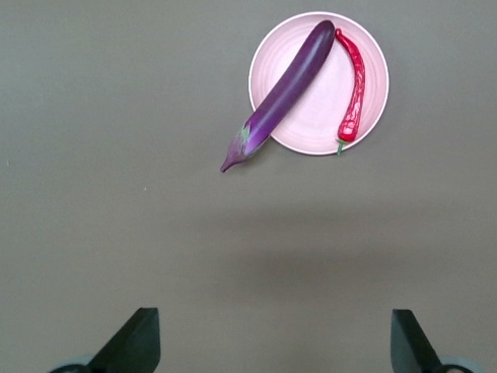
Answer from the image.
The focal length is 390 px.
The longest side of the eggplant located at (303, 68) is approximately 10in.
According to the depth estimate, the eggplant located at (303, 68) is 21in from the camera.
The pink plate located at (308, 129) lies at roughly 23in from the camera.
